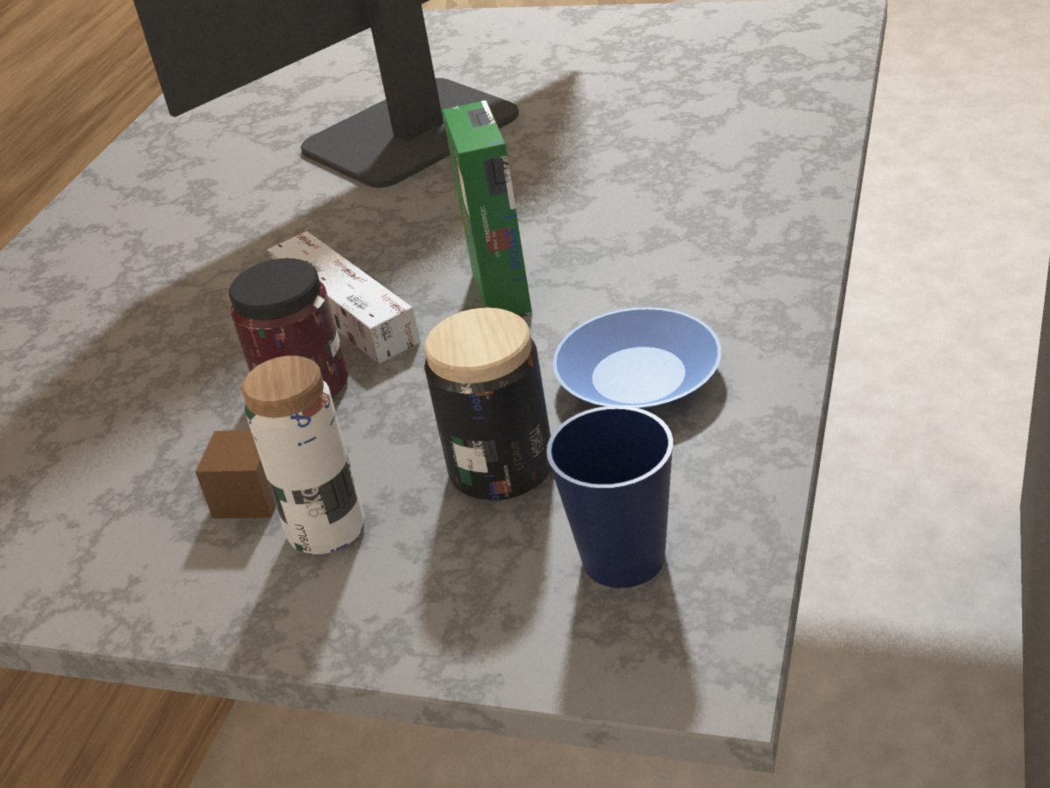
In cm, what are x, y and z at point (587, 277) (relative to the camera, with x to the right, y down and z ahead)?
(5.9, -11.1, 128.2)

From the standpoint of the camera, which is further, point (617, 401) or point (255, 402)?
point (617, 401)

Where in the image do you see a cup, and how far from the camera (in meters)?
[619,511], 0.898 meters

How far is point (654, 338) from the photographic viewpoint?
1.174m

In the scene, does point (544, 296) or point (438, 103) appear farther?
point (438, 103)

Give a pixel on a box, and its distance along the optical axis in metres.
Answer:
(356,299), 1.230 metres

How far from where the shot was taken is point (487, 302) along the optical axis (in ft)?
4.023

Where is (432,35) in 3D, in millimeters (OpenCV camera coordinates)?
(-123, -479, 1802)

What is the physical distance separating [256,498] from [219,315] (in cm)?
31.7

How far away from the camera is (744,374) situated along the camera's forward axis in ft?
3.710

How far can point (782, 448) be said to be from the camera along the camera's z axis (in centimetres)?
105.0

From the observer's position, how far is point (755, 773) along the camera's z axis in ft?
6.000

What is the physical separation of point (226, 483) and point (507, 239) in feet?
1.087

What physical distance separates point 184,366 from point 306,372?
0.340 metres

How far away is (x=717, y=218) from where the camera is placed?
133.4cm

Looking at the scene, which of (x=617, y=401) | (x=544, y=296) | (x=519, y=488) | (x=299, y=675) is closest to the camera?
(x=299, y=675)

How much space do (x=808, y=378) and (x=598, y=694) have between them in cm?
36.4

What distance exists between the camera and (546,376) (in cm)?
116.6

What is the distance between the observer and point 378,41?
1.477m
